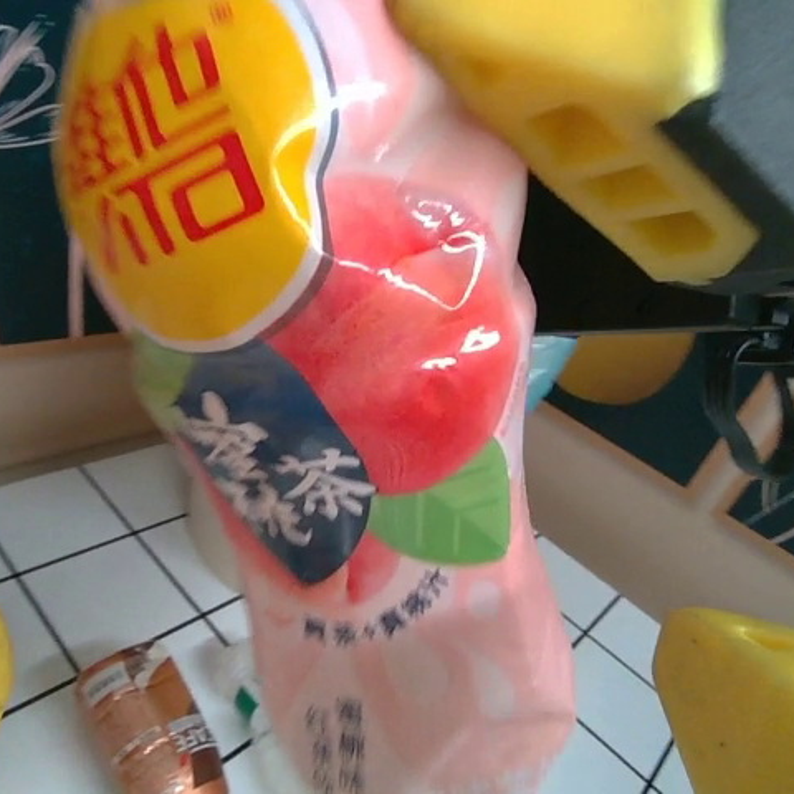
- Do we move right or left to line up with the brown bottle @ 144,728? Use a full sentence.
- Relative to the end effector, the brown bottle @ 144,728 falls on the left.
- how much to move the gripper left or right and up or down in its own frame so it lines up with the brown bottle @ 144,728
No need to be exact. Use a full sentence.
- Aligning the claw with the brown bottle @ 144,728 in the end effector's frame takes 4 in to the left and 10 in down.
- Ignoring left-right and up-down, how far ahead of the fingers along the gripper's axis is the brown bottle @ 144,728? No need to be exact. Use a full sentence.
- The approach depth from the fingertips to the brown bottle @ 144,728 is about 7 in.
